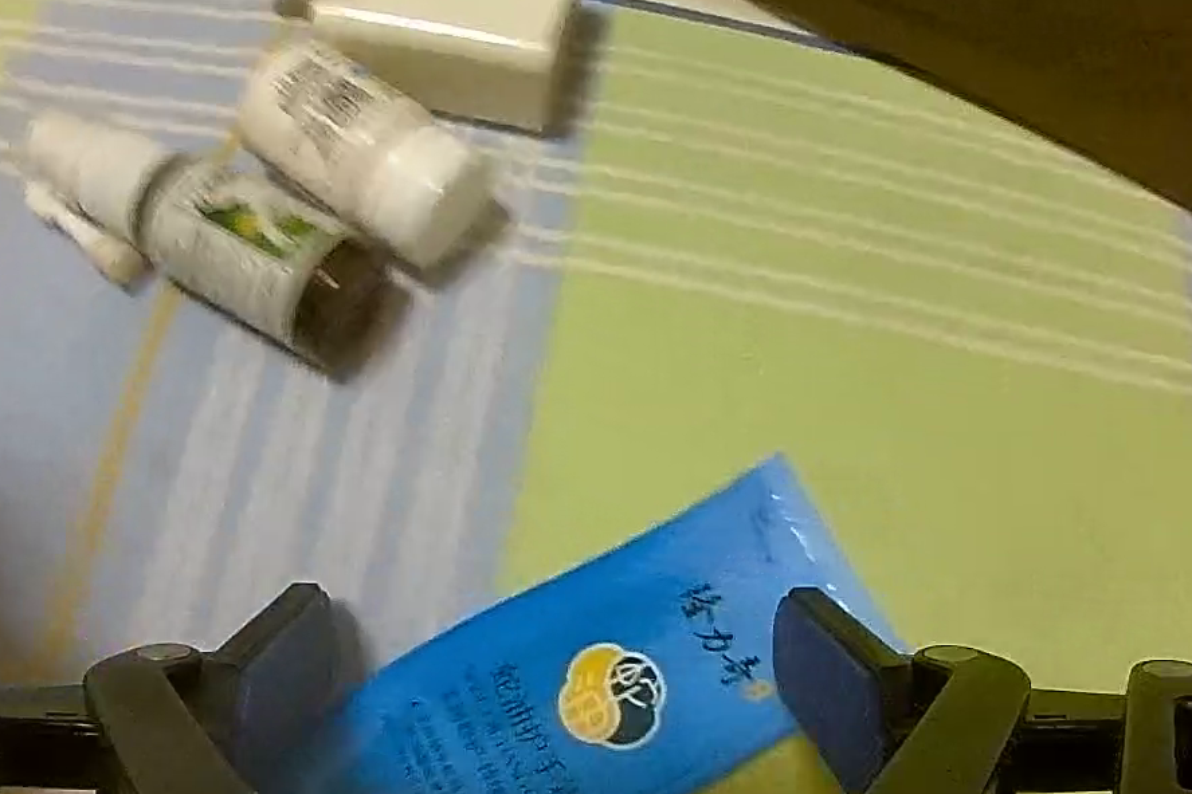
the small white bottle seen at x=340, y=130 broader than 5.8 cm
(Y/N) N
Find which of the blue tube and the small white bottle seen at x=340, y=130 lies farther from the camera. The small white bottle
